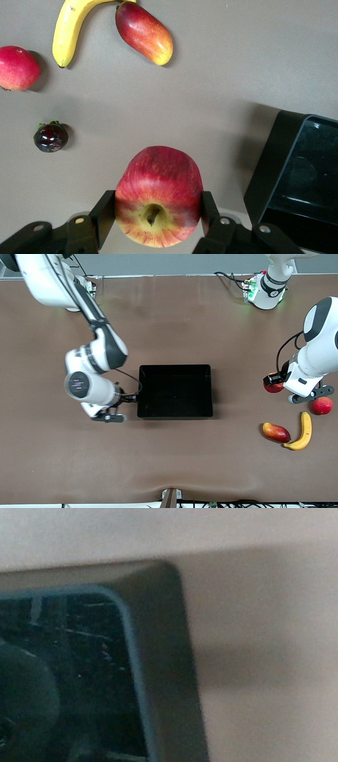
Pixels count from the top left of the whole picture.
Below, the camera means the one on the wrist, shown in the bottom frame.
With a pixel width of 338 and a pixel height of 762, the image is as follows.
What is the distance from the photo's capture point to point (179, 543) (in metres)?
0.300

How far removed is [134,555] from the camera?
1.025 ft

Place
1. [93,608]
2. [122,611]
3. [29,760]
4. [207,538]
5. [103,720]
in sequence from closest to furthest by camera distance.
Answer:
1. [122,611]
2. [207,538]
3. [93,608]
4. [103,720]
5. [29,760]

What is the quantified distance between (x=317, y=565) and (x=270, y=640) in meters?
0.054

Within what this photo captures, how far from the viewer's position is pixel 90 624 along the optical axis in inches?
12.87

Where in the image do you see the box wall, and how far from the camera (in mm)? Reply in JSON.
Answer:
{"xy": [175, 724], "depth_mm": 259}

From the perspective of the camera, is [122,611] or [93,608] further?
[93,608]

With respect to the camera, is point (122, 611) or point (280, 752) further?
point (280, 752)

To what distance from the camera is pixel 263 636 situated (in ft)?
0.995

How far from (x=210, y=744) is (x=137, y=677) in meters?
0.140

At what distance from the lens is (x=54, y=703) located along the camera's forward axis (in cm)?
35.5

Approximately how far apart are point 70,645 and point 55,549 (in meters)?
0.060

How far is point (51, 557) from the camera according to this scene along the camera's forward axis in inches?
12.97

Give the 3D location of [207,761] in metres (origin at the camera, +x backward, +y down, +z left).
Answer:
(-0.331, 0.081, -0.025)

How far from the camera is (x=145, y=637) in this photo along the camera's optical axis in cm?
22.3

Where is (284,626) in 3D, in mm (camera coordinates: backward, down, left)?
(-297, -5, -69)

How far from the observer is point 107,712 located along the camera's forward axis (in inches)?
13.57

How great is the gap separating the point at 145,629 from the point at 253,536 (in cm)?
9.8
